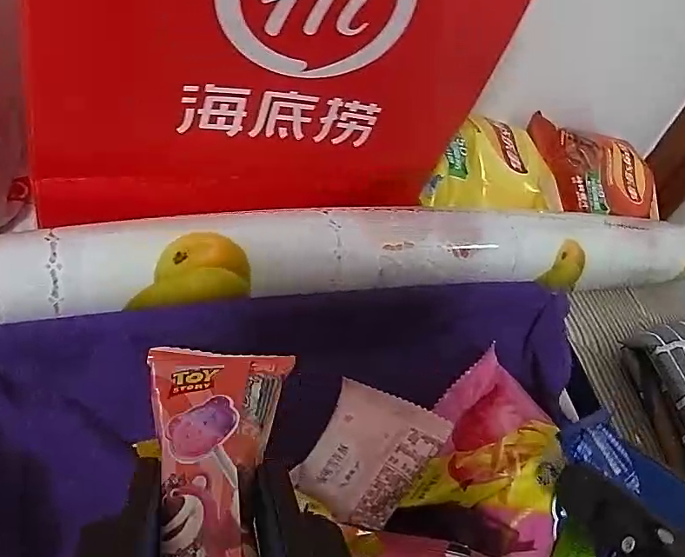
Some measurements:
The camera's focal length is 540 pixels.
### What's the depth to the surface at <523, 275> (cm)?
approx. 31.8 cm

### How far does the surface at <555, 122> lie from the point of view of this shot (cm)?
approx. 50.5 cm

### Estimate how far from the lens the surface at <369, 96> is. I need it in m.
approx. 0.245 m

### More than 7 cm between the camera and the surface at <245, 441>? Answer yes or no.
yes

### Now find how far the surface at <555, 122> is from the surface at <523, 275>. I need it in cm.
approx. 26.8 cm

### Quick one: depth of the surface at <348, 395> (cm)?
approx. 23.2 cm

